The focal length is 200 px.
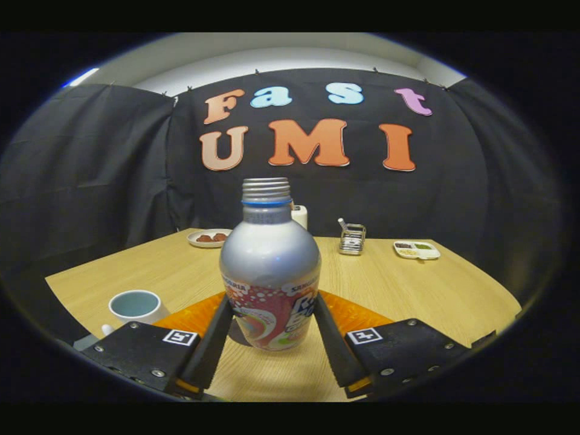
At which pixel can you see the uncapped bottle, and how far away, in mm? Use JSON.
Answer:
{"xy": [270, 266], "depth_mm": 100}

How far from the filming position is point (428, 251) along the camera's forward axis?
56.1cm

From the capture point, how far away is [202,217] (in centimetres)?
110.6

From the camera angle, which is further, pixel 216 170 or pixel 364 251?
pixel 216 170

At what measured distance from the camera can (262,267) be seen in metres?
0.100

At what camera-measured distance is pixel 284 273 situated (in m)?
0.101

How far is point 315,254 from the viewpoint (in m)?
0.117

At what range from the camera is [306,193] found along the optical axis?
36.13 inches

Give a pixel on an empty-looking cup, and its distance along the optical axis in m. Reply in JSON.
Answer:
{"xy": [135, 306], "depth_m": 0.169}

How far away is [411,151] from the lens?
744mm

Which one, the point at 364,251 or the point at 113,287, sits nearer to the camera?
the point at 113,287

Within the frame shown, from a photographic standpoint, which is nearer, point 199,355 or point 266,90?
point 199,355

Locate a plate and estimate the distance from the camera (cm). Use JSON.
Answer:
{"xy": [209, 238], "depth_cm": 75.2}

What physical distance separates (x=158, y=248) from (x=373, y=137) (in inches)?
43.10

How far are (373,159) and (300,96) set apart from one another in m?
0.533

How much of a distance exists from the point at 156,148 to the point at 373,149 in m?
1.303

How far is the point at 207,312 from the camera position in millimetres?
104

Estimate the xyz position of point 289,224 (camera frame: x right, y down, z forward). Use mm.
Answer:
(0, 5, 115)

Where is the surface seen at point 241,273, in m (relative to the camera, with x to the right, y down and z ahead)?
(-0.027, 0.036, 0.102)

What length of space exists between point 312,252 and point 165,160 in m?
1.386
